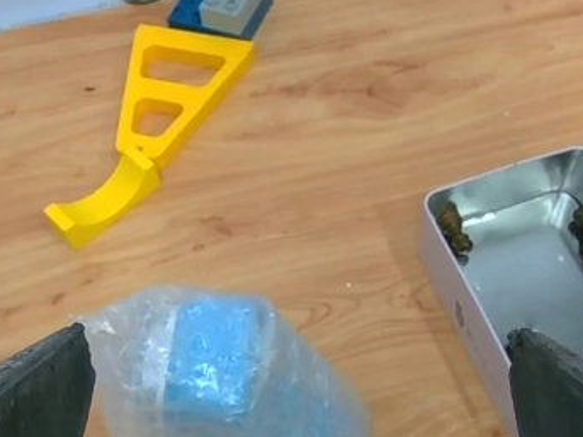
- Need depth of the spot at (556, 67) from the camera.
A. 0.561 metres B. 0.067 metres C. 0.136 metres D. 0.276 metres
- A
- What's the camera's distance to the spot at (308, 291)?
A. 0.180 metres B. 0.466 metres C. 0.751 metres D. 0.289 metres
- B
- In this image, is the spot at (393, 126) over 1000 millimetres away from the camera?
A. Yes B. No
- B
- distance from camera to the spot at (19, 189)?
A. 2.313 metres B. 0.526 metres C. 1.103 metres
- B
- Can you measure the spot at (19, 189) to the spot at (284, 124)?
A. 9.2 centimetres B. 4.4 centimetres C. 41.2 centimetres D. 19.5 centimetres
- D
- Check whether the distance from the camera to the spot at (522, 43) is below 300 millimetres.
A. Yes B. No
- B
